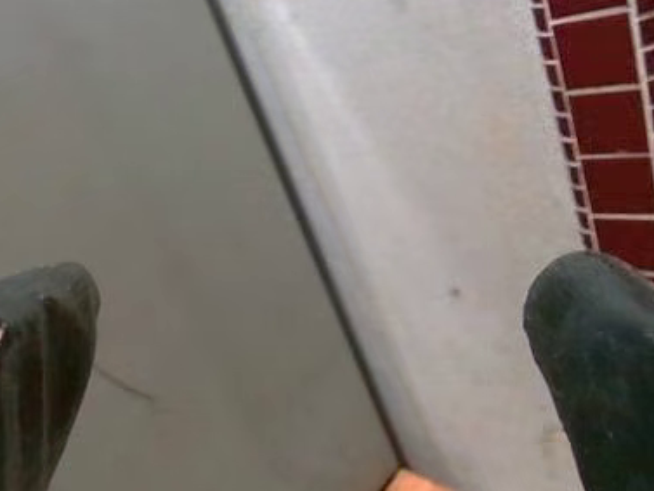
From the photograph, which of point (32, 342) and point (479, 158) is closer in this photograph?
point (32, 342)

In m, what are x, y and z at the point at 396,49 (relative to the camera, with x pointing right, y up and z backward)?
(0.060, 0.170, -0.613)

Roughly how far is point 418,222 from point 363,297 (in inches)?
6.26

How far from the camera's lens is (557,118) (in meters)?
0.506

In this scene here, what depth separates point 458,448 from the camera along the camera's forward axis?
936 mm

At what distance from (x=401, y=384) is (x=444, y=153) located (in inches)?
14.39

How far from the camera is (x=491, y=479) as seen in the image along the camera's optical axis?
93.8 cm

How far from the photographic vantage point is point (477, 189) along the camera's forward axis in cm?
66.8

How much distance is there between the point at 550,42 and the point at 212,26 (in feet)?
1.016

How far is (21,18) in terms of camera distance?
0.522 m

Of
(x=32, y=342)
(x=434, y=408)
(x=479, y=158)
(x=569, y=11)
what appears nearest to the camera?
(x=32, y=342)

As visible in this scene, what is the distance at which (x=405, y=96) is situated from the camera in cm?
64.5

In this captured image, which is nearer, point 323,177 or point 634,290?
point 634,290

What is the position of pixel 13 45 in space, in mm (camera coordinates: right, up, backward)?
(-242, 154, -518)

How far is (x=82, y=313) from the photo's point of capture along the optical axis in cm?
9.2

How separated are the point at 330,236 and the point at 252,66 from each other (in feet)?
0.710

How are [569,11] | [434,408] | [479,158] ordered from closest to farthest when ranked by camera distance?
[569,11] < [479,158] < [434,408]

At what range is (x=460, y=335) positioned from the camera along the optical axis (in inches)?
32.05

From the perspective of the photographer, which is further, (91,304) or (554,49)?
(554,49)

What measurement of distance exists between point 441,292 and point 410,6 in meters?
0.326

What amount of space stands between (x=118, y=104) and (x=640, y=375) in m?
0.564

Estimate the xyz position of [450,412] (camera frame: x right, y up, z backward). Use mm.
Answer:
(155, -212, -904)

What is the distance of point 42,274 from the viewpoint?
89 millimetres
